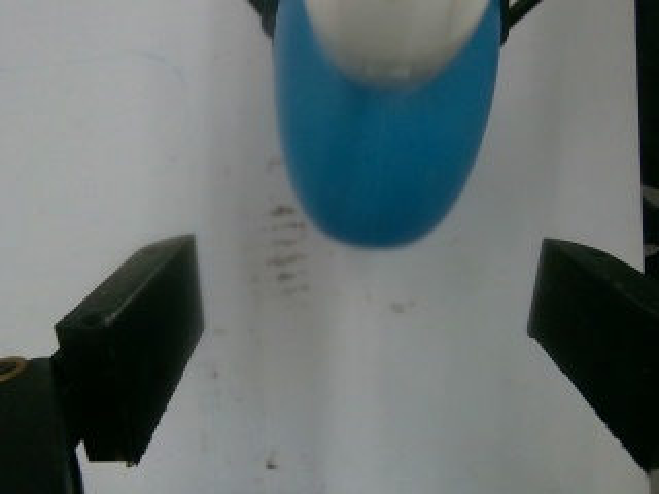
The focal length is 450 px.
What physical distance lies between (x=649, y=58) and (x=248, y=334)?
0.394m

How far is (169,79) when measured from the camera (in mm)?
311

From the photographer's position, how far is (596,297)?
84 mm

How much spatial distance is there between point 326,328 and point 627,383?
0.239 meters

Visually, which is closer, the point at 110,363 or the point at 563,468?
the point at 110,363

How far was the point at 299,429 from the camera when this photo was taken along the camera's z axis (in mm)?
311

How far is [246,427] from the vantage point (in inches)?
12.33

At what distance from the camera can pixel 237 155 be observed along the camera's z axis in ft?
1.013

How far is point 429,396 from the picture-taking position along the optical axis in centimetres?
30.5

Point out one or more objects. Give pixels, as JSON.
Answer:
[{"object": "bottle", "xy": [384, 155]}]

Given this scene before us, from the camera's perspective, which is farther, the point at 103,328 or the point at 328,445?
the point at 328,445

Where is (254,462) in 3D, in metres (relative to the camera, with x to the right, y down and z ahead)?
(-0.053, 0.153, 0.314)

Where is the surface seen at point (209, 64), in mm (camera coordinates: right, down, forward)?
(-85, -128, 309)

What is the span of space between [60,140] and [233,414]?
0.233m

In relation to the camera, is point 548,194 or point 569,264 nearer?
point 569,264

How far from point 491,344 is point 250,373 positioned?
0.545ft

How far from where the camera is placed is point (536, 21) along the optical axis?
11.59 inches

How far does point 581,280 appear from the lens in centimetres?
8.9
